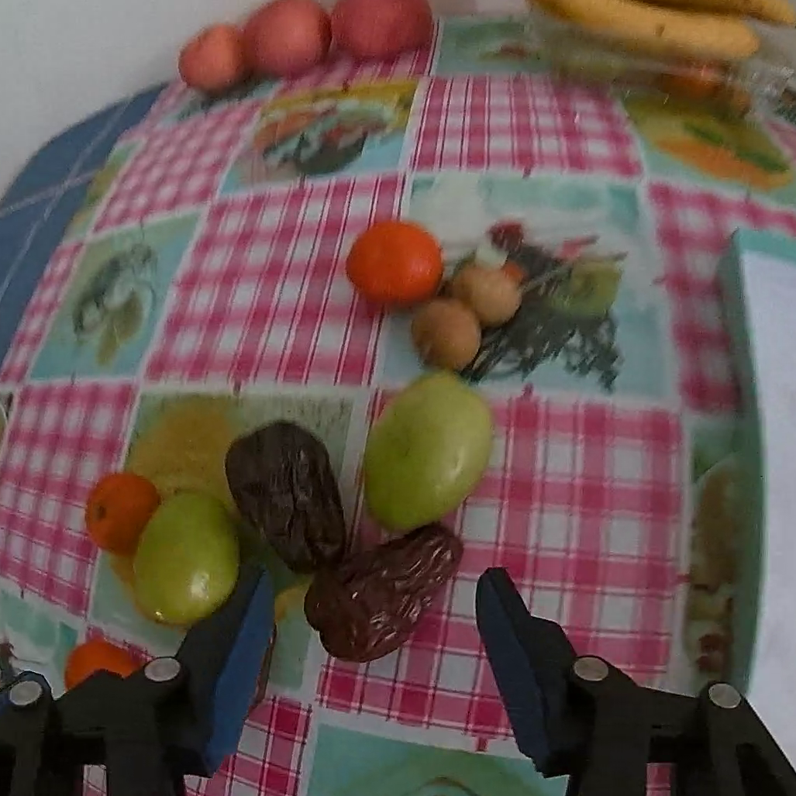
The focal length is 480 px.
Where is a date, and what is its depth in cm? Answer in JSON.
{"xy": [370, 601], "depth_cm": 13.9}
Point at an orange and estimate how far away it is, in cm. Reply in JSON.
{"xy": [396, 258], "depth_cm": 17.0}
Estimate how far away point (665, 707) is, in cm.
6.6
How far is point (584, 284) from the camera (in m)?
0.176
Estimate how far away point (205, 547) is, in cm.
15.3
